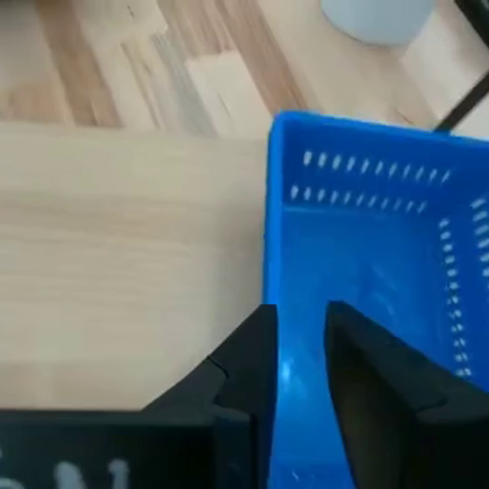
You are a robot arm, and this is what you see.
The blue basket at (404, 258): left or right of the hand? Answer in JSON.
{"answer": "right"}
